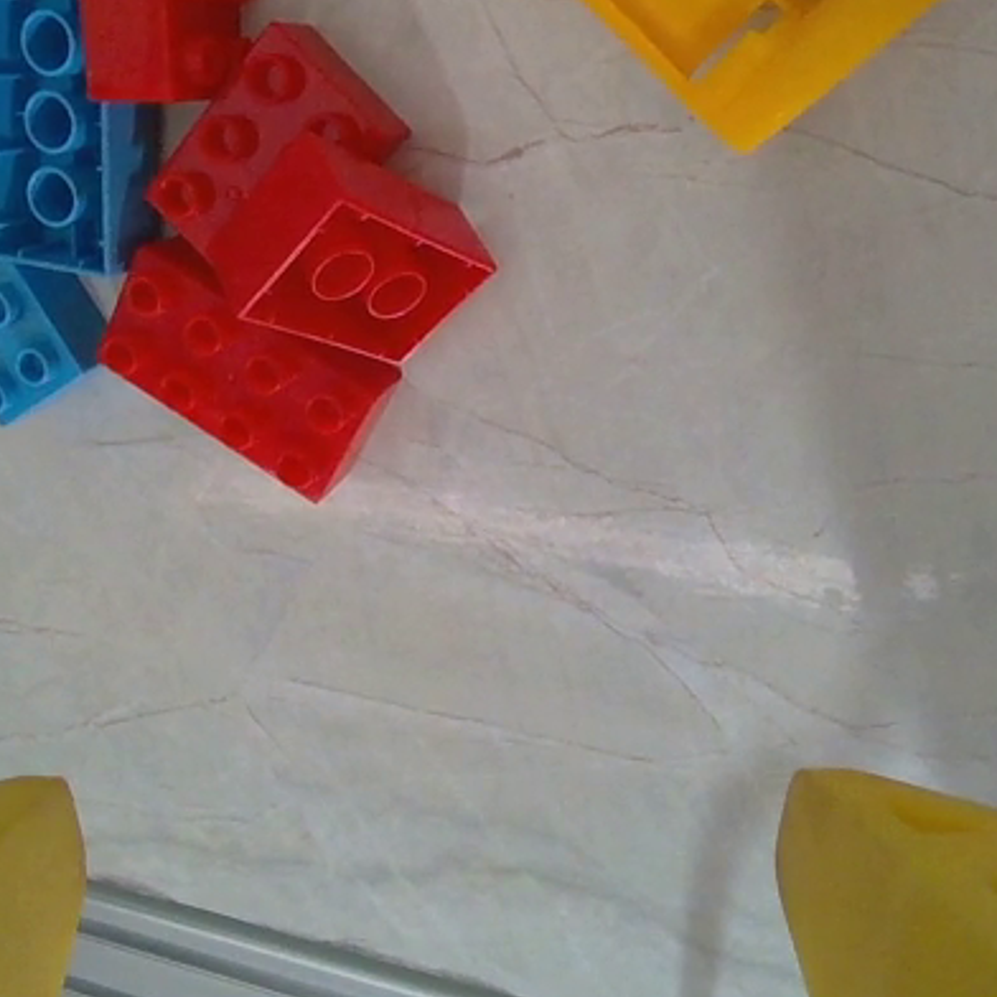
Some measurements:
Q1. With y measured upward from the image's bottom edge, which of the red block at [296, 405] or the red lego at [296, 87] comes first when sorting by y descending?
A) the red lego
B) the red block
A1. A) the red lego

Q2. If y counts upward from the bottom of the image, does max(y of the red block at [296, 405], y of the red lego at [296, 87]) equal the y of the red block at [296, 405]?
A) yes
B) no
A2. B) no

